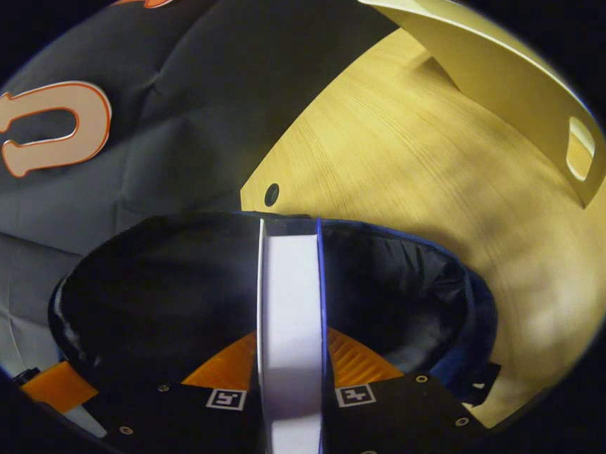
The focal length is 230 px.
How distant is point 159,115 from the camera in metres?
0.322

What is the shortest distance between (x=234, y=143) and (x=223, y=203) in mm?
236

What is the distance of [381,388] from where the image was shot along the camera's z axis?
0.202 feet

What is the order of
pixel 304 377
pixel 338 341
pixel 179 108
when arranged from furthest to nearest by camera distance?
1. pixel 179 108
2. pixel 338 341
3. pixel 304 377

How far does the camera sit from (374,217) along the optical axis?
0.294 metres

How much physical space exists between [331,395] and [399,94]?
0.398m

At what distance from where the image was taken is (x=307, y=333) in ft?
0.341

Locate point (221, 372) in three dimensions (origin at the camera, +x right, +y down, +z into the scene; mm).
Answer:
(-36, 77, 80)

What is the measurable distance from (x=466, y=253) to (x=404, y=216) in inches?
3.72

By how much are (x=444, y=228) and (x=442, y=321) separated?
0.372ft

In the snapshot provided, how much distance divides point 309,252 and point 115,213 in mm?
598

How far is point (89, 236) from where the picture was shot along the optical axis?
0.434 m

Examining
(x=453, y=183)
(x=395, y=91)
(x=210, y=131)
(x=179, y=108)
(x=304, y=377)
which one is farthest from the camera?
(x=210, y=131)

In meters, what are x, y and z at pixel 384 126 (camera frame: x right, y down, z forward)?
(0.125, -0.170, 0.295)

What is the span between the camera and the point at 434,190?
0.232 metres

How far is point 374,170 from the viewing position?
0.304 m

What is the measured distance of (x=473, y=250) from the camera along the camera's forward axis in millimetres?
188

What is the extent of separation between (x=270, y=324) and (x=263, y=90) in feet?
1.519

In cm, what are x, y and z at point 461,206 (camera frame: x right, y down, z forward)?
(17.6, -2.6, 20.4)

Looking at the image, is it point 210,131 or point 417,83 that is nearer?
point 417,83

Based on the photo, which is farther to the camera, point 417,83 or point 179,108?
point 179,108

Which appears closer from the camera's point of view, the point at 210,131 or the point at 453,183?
the point at 453,183

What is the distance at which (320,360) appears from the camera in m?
0.095
